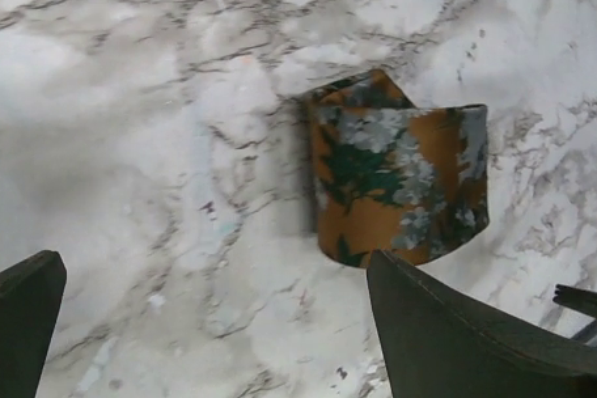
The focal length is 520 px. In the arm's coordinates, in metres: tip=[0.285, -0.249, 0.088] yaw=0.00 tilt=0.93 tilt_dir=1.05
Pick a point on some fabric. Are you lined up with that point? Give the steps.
Fabric: at (398, 168)
Where the gripper would land, going straight down: (120, 227)
Gap right in the image ≈ 0.100 m
Gap up in the image ≈ 0.024 m
Image right, in the arm's axes = (cos(yaw), sin(yaw)) = (cos(0.00), sin(0.00)) = (1.000, 0.000)
Image up, in the arm's axes = (-sin(yaw), cos(yaw)) = (0.000, 1.000)
Move = gap right × image right + gap up × image up = 0.100 × (1.000, 0.000) + 0.024 × (0.000, 1.000) = (0.100, 0.024) m
New position = tip + move = (0.285, -0.249) + (0.100, 0.024) = (0.385, -0.225) m
Distance to move = √(0.100² + 0.024²) = 0.103 m
Lined up (within 0.02 m)? 0.103 ≥ 0.02, so no
